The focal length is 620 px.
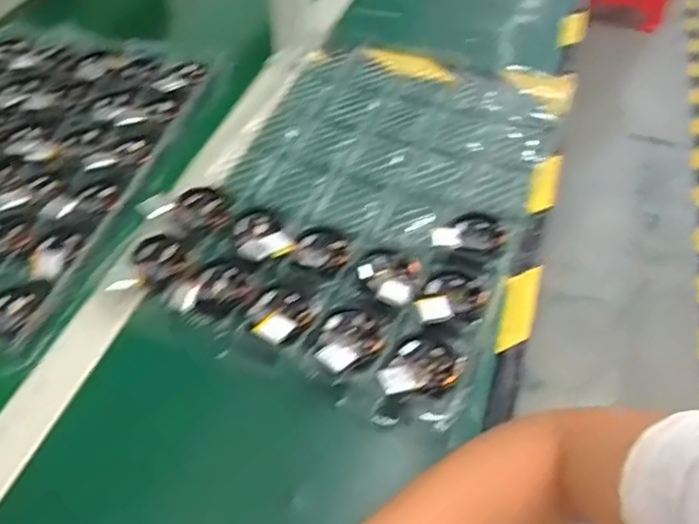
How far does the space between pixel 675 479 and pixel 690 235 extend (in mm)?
1528

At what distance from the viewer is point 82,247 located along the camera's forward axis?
1.705ft

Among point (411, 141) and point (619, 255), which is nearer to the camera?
point (411, 141)

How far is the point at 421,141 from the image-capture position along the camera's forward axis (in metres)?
0.626

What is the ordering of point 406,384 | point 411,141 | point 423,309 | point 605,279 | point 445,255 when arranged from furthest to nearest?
1. point 605,279
2. point 411,141
3. point 445,255
4. point 423,309
5. point 406,384

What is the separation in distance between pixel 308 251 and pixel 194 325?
0.361ft

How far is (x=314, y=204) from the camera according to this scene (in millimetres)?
564

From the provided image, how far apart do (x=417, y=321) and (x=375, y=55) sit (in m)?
0.413

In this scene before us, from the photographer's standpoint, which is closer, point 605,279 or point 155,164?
point 155,164

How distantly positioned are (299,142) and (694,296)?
1.240m

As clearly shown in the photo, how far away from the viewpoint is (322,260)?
1.655ft

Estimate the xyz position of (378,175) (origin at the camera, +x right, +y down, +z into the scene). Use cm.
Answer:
(2.8, -8.4, 59.9)

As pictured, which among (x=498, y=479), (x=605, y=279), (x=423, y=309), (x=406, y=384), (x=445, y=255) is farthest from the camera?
(x=605, y=279)

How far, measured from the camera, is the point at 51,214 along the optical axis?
1.802 ft

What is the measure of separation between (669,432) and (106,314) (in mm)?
382

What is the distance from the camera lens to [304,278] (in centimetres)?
50.5

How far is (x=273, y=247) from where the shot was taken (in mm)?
505

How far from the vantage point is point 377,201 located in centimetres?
56.3

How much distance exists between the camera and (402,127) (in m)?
0.652

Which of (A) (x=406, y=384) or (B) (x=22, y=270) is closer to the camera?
(A) (x=406, y=384)

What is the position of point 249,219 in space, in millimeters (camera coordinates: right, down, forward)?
(-89, -37, 543)

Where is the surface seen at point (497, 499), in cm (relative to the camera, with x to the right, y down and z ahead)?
(8.1, 13.0, 34.1)

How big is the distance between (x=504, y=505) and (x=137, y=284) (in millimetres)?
308
